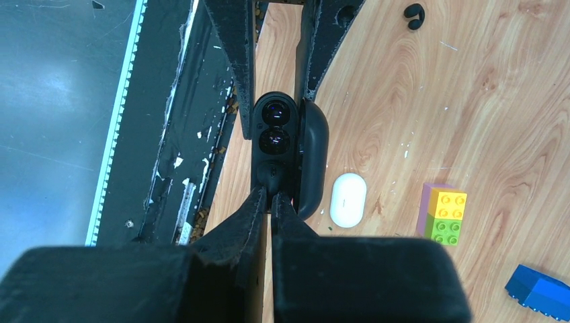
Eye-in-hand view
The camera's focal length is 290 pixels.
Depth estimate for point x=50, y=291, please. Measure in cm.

3.0

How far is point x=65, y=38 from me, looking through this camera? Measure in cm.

33.0

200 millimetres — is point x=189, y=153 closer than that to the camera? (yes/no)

no

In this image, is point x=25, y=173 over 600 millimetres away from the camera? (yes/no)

no

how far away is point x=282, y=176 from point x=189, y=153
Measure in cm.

23.8

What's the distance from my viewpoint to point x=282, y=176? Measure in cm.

14.8

